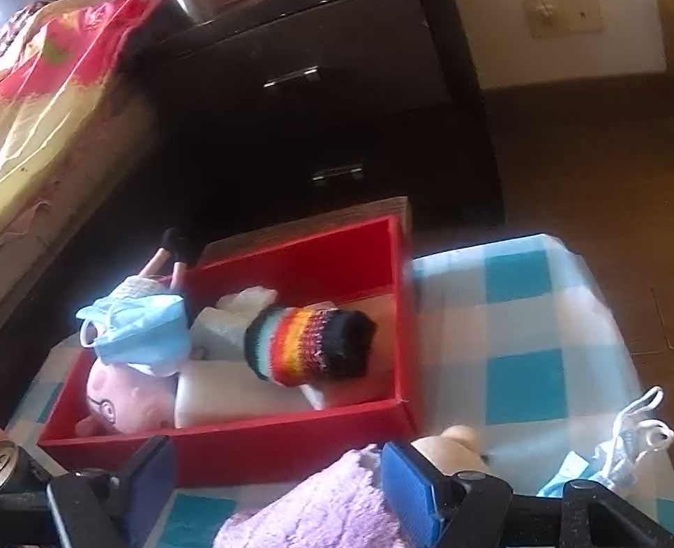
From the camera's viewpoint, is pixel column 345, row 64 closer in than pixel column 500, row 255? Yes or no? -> No.
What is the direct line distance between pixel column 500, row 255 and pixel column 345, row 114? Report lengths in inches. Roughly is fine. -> 18 inches
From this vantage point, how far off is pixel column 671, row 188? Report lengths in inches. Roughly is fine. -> 33 inches or so.
